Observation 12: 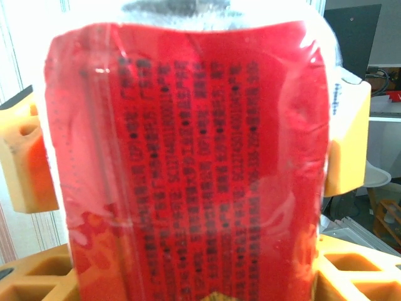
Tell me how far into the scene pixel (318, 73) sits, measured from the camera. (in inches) Approximately 1.9 inches.
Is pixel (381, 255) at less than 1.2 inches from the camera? No.
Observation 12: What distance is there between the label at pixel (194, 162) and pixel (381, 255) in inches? Approximately 2.3 inches.
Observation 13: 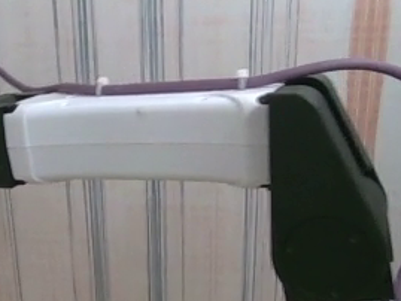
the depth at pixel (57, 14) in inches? Approximately 25.1 inches.
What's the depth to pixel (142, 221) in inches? Approximately 27.3 inches.
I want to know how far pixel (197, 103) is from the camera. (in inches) Approximately 13.8 inches.
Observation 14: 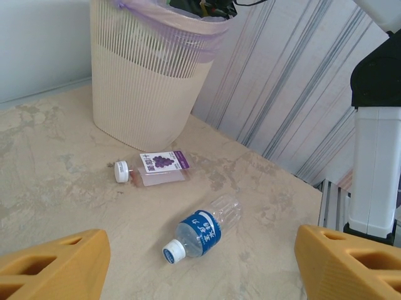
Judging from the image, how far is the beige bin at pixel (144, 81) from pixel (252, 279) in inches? Approximately 15.2 inches.
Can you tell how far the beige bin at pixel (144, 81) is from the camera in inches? Approximately 16.9 inches.
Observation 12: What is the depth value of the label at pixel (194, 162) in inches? Approximately 2.1 inches.
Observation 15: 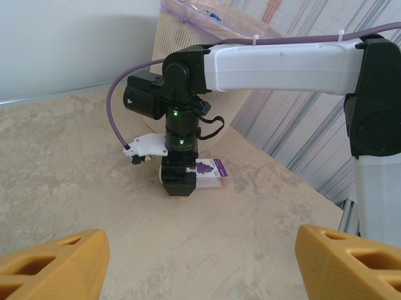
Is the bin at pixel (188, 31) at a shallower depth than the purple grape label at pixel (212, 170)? Yes.
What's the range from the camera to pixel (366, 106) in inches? Approximately 10.2 inches.
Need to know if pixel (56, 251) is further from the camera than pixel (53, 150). No.
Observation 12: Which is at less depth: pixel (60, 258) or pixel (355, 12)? Pixel (60, 258).
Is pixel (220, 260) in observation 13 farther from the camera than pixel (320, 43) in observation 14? Yes.
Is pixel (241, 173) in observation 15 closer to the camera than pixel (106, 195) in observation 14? No.
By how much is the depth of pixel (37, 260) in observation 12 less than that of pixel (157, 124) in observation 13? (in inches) 11.5 inches.
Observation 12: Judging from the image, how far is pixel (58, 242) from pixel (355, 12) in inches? Approximately 39.1 inches.
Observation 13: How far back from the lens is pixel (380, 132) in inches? Approximately 26.2 inches.
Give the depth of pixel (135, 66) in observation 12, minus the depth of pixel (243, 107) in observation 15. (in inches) -29.9 inches.
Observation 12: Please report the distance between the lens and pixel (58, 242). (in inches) Approximately 25.0 inches.
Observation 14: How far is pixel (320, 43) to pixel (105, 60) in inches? Approximately 19.1 inches.
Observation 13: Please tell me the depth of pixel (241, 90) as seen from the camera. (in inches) Approximately 13.9 inches.
